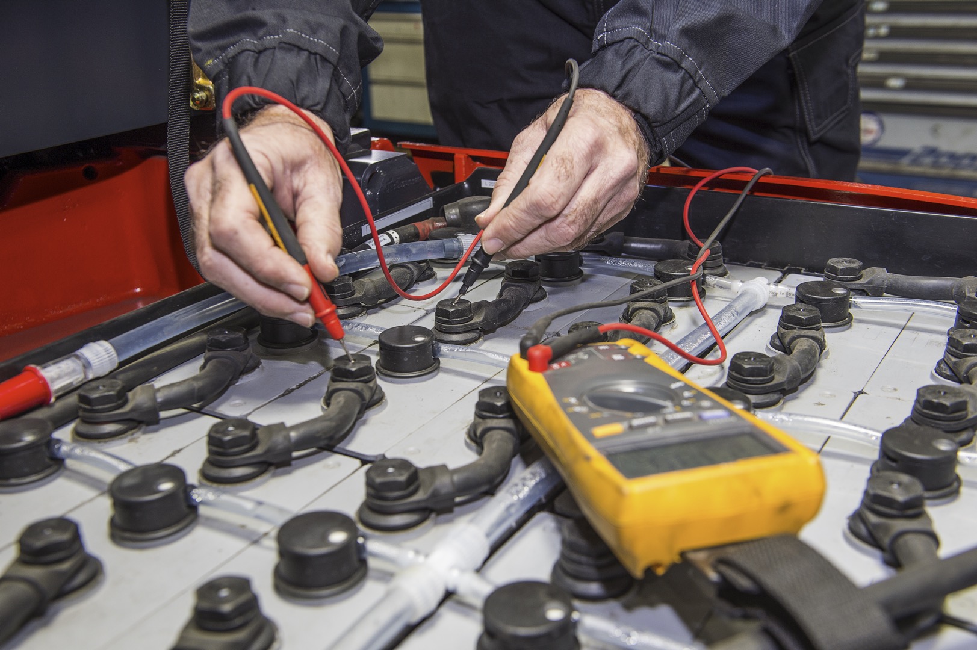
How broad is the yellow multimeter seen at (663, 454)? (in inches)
about 3.5 in
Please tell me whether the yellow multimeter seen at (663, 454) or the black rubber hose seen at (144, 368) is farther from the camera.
the black rubber hose
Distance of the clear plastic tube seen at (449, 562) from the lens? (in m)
about 0.571 m
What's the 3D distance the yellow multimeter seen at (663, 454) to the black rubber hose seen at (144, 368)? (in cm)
about 37.3 cm
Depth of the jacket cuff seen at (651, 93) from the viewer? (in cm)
about 87.3 cm
